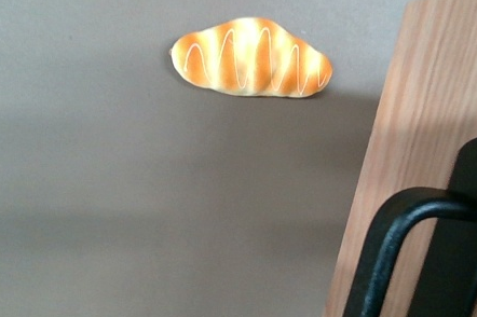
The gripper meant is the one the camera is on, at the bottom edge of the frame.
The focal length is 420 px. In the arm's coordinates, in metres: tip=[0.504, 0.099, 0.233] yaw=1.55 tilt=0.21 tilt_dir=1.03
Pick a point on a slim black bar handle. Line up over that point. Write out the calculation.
Slim black bar handle: at (369, 281)
Spot straight below the gripper: (214, 165)
Offset right in the picture ~ 0.038 m
Offset up in the picture ~ 0.024 m (as if seen from straight overhead; perspective puts the point's pixel below the landing spot)
Picture right, in the arm's axes = (cos(yaw), sin(yaw)) = (cos(1.55), sin(1.55)) = (0.021, 1.000)
Picture up, in the arm's axes = (-sin(yaw), cos(yaw)) = (-1.000, 0.021)
Move = offset right * picture right + offset up * picture up = 0.038 * (0.021, 1.000) + 0.024 * (-1.000, 0.021) = (-0.023, 0.039) m
New position = tip + move = (0.504, 0.099) + (-0.023, 0.039) = (0.481, 0.138) m
Distance to move = sqrt((-0.023)**2 + 0.039**2) = 0.045 m
Lined up before moving (within 0.02 m)? 0.045 >= 0.02, so no
